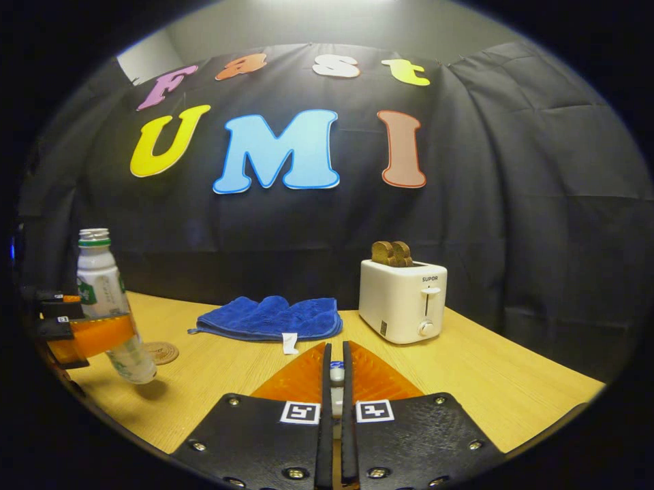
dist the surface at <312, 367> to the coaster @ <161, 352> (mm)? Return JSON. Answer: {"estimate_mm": 361}
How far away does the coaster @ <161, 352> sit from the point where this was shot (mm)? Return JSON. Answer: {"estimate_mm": 257}
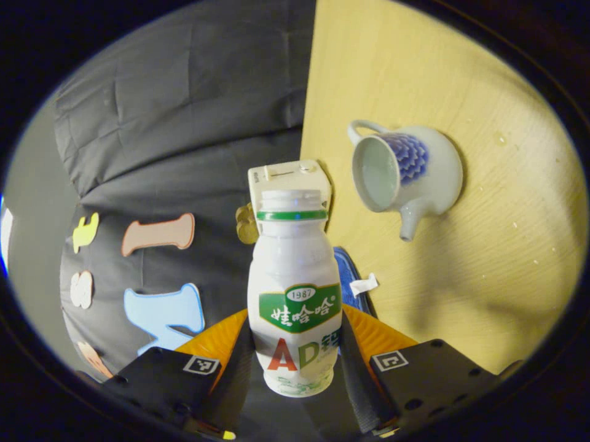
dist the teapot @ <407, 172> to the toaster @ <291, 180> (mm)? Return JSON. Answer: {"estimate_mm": 295}
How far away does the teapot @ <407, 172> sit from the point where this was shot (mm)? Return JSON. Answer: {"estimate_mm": 112}
